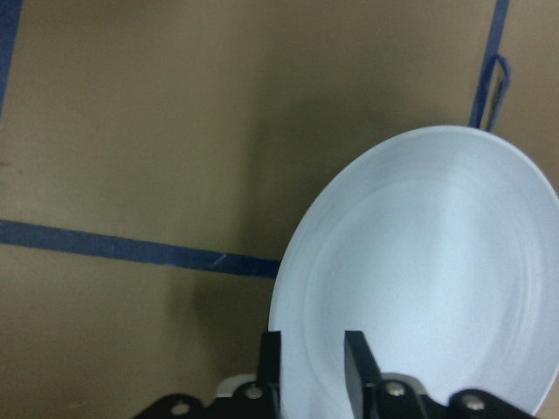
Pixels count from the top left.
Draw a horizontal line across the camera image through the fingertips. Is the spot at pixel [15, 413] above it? No
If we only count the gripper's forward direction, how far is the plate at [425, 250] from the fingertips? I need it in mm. 76 mm
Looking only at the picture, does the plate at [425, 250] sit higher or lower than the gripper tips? Higher
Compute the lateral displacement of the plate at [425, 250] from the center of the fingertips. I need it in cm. Right by 6.9 cm
